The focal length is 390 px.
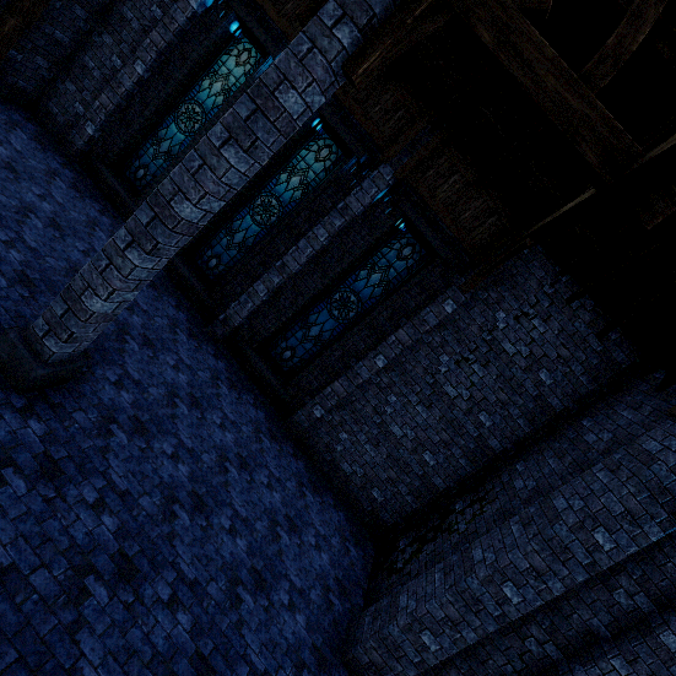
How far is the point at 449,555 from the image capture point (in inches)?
279

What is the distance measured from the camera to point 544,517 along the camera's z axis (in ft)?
18.7

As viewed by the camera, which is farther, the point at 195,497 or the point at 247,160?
the point at 195,497

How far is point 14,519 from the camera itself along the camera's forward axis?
4.22m

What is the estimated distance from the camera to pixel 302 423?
950 centimetres

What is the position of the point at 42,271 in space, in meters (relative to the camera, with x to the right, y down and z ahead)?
(-5.04, -1.13, 6.89)

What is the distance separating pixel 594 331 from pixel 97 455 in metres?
9.02

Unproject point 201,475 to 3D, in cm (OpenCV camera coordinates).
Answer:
(-225, 228, 662)

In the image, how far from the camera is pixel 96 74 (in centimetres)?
980

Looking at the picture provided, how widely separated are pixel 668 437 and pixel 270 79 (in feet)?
22.1

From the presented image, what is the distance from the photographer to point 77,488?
493cm

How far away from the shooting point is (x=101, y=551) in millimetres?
4662

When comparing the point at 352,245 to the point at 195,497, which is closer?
the point at 195,497

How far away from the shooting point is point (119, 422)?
606 cm

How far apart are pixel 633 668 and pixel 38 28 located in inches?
636

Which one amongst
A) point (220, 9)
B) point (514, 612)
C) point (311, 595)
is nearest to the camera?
point (514, 612)

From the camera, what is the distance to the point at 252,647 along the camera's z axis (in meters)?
5.30

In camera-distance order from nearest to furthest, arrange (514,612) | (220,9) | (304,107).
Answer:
(304,107) < (514,612) < (220,9)

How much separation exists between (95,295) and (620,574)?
7.96 metres

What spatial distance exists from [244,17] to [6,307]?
787 centimetres

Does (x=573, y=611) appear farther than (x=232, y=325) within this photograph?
No

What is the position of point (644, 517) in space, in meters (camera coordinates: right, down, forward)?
(4.06, 2.36, 5.05)

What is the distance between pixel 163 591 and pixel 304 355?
5767 millimetres
